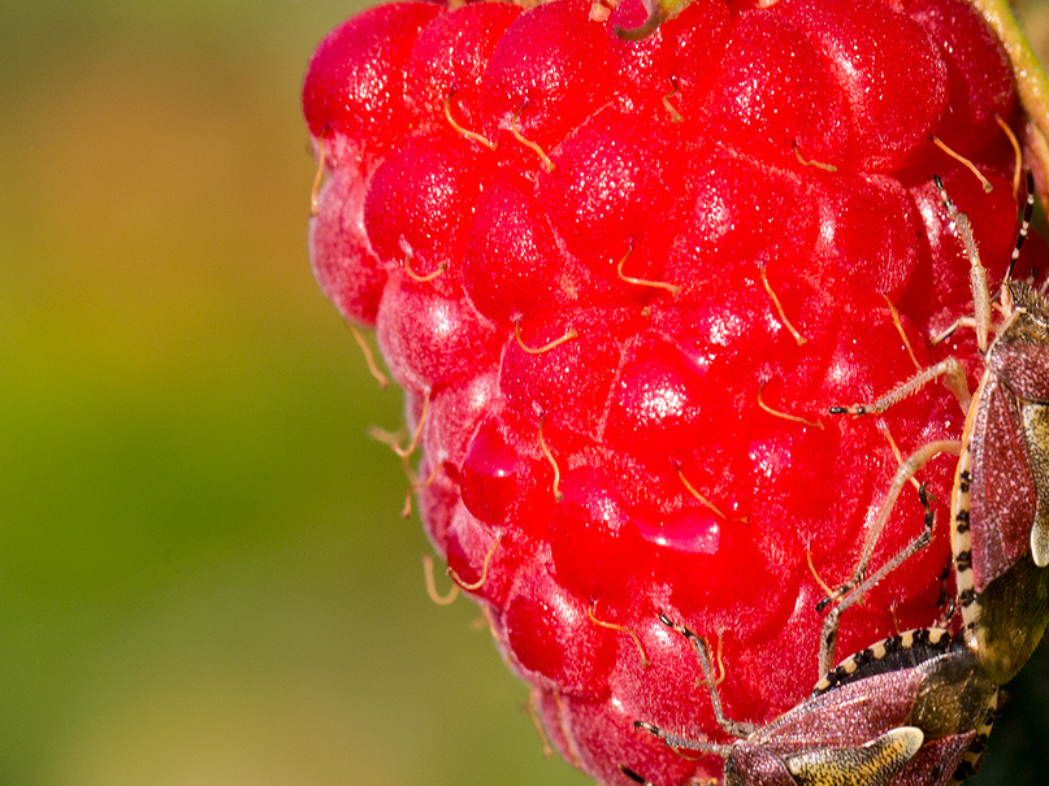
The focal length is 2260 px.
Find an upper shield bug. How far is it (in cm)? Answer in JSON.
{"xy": [1019, 455], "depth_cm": 6.2}
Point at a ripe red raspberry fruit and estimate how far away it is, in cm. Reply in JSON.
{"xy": [671, 311], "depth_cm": 6.3}
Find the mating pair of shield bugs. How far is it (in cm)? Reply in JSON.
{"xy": [1002, 599], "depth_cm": 6.3}
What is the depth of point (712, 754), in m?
0.067
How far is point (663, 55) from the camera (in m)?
0.063
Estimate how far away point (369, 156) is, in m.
0.068
